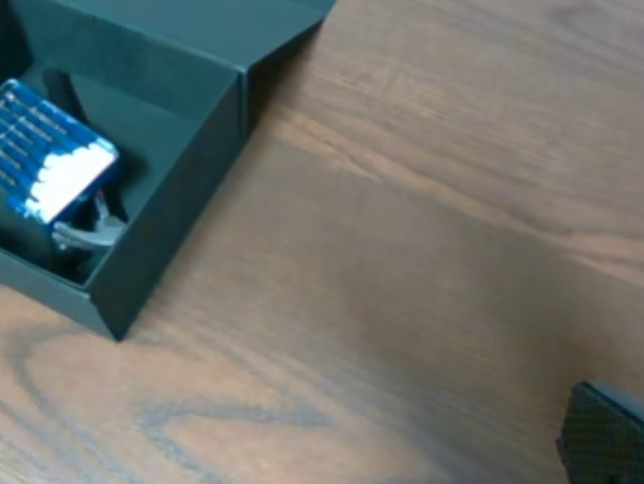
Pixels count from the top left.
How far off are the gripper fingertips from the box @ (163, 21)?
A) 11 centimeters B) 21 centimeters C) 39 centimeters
C)
